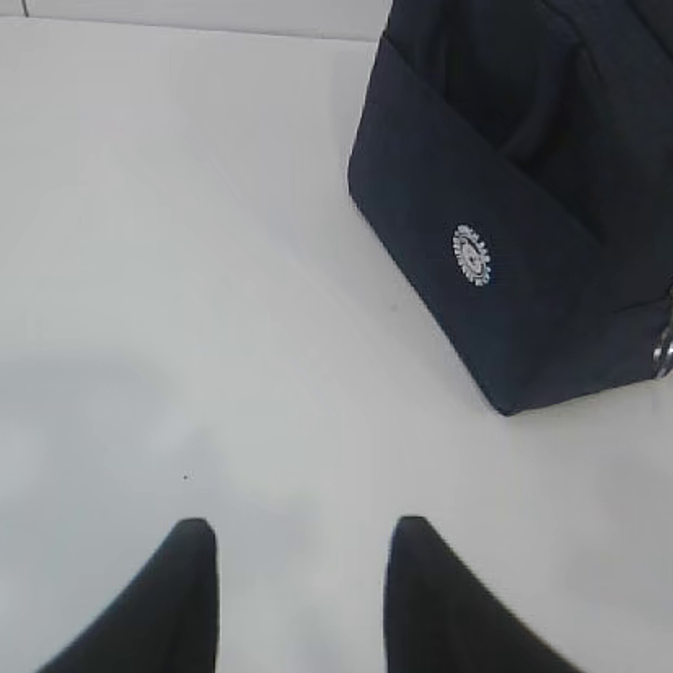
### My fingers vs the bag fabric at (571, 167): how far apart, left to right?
Right: 10.4 cm

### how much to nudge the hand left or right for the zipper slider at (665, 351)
Right: 16.4 cm

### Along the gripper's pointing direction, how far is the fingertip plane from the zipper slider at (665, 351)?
Around 23.5 cm

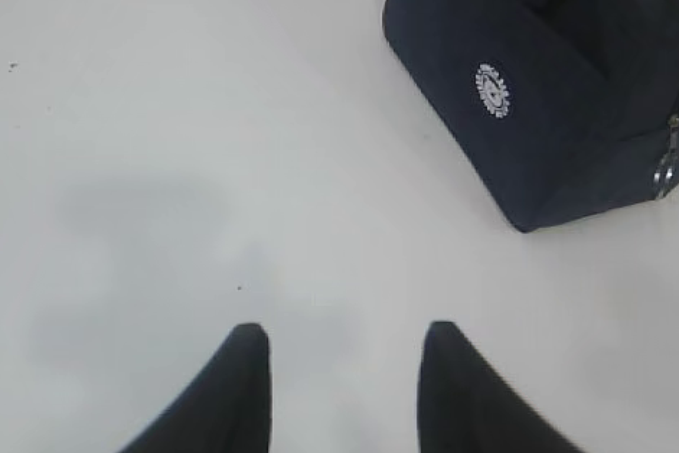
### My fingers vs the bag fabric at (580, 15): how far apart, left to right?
Right: 10.3 cm

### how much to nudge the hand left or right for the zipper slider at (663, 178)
Right: 16.3 cm

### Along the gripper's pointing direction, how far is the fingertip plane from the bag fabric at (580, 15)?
Around 21.2 cm

